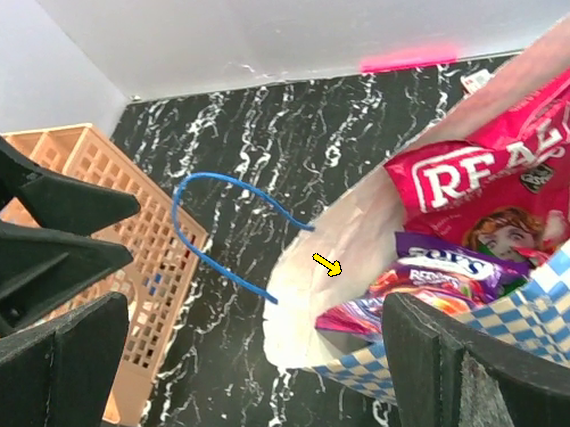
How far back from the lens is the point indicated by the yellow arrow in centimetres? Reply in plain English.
The photo places the point indicated by the yellow arrow at a depth of 43.6cm.
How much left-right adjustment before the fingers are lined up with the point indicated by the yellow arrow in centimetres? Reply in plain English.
The TCP must translate sideways to align with the point indicated by the yellow arrow, by 6.8cm to the right.
